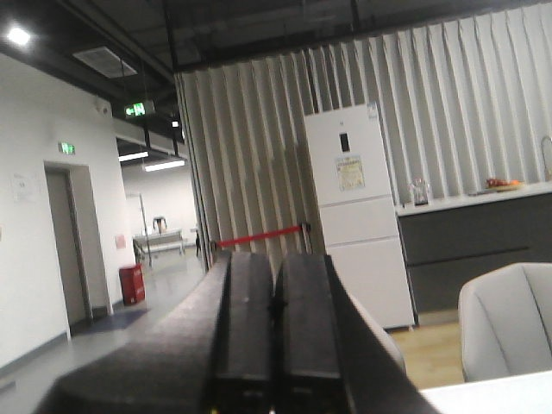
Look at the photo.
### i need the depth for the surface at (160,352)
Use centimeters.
7.3

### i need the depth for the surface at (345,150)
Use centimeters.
351.8

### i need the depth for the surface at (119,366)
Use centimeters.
6.8

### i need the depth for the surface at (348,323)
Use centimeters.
8.5

